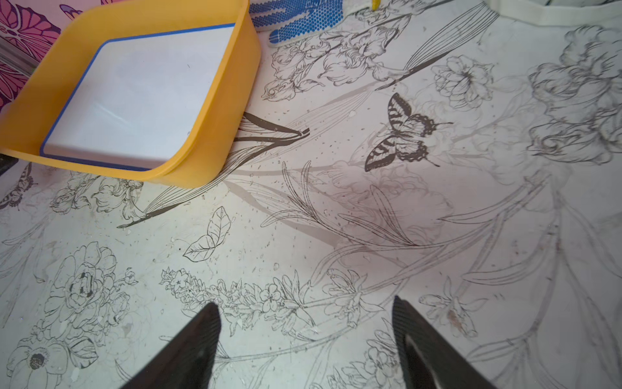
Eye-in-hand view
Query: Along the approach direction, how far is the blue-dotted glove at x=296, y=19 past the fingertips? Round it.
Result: 0.31 meters
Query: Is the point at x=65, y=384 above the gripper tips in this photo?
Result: no
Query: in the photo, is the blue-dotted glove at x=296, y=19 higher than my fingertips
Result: yes
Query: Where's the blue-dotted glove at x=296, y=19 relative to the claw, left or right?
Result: left
